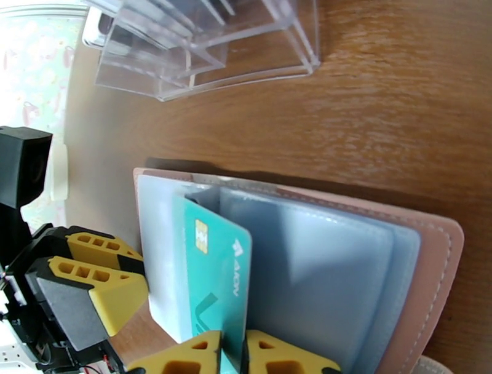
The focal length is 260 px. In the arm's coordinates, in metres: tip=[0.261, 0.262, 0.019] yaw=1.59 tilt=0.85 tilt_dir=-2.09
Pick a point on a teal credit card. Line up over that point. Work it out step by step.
Teal credit card: pixel (215, 270)
Going straight down, the gripper lands at: (247, 332)
Gap right in the picture: about -0.006 m
Gap up in the picture: about 0.027 m
Picture right, in the arm's axes = (cos(yaw), sin(yaw)) = (cos(1.59), sin(1.59)) = (-0.019, 1.000)
Picture up, in the arm's axes = (-sin(yaw), cos(yaw)) = (-1.000, -0.019)
Move = gap right * picture right + gap up * picture up = -0.006 * (-0.019, 1.000) + 0.027 * (-1.000, -0.019) = (-0.027, -0.007) m
Goal = tip + move = (0.261, 0.262) + (-0.027, -0.007) = (0.234, 0.255) m
Distance to move = sqrt((-0.027)^2 + (-0.007)^2) = 0.028 m
Lined up before moving (within 0.02 m)? 0.028 >= 0.02, so no
